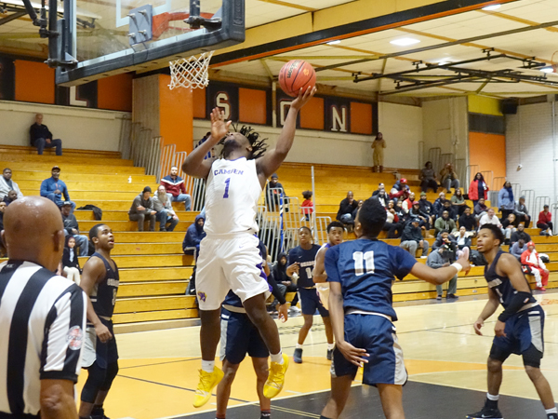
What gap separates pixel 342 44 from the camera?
18.3m

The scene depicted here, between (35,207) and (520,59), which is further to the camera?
(520,59)

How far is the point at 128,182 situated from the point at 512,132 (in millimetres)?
16827

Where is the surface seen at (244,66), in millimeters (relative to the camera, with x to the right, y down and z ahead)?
(-1053, -4308, 21094)

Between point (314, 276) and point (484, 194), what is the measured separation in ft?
58.7

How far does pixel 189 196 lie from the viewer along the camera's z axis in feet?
56.5

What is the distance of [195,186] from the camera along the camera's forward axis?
17906mm

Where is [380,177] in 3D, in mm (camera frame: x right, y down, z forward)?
(3495, -1101, 23984)

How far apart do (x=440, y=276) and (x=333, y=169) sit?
19.7 m

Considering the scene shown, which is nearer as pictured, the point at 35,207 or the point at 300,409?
the point at 35,207

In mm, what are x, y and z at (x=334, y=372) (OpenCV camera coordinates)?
(337, 994, 4258)

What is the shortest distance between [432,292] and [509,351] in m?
11.9

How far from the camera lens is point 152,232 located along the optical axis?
15016 millimetres

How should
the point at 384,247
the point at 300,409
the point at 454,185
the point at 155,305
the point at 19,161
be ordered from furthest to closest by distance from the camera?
1. the point at 454,185
2. the point at 19,161
3. the point at 155,305
4. the point at 300,409
5. the point at 384,247

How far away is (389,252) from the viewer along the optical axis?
429 centimetres

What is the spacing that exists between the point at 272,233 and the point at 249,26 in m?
4.96

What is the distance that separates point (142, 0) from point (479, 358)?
630cm

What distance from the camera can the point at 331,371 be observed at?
432 centimetres

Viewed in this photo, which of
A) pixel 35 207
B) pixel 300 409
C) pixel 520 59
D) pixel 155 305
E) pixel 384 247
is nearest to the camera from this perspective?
pixel 35 207

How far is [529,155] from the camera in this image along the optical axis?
89.4ft

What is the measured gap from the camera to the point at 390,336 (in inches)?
164

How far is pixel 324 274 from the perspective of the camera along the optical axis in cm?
689

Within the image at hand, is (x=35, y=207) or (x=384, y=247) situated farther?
(x=384, y=247)
